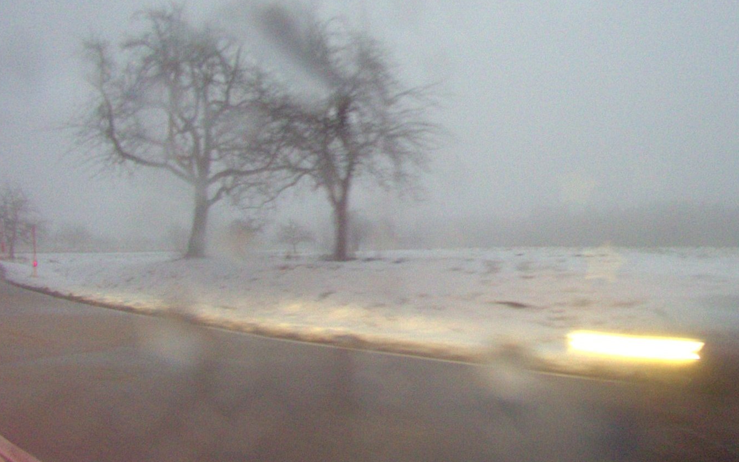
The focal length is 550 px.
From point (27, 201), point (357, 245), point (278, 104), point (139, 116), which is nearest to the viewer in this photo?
point (278, 104)

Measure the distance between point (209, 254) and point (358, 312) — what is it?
42.9 feet

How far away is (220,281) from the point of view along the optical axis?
1776cm

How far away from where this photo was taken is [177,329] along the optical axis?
10720 mm

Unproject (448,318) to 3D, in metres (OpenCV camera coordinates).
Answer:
(1.53, 1.62, 10.45)

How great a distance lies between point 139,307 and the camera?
1401 centimetres

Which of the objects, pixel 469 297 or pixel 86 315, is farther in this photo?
pixel 86 315

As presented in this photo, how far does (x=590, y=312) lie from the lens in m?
9.09

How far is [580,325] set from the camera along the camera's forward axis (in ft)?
29.2

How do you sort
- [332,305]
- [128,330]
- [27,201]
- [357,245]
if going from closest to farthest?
[128,330]
[332,305]
[357,245]
[27,201]

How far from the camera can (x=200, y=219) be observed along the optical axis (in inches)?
880

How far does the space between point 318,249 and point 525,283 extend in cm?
836

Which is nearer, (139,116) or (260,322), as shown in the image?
(260,322)

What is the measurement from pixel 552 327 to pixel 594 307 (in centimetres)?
81

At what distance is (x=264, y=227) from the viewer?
17.1 m

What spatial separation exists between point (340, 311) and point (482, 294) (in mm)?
3361

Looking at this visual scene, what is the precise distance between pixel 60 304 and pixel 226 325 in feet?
25.9

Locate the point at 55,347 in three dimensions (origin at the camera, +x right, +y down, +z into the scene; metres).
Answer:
(-4.77, 1.74, 8.88)

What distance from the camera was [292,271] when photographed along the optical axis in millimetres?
15940

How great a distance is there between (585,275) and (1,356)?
9.44 meters

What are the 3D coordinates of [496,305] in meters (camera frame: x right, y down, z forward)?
(2.43, 1.38, 10.21)

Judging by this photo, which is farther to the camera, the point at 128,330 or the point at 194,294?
the point at 194,294

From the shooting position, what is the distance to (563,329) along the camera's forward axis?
8969 millimetres
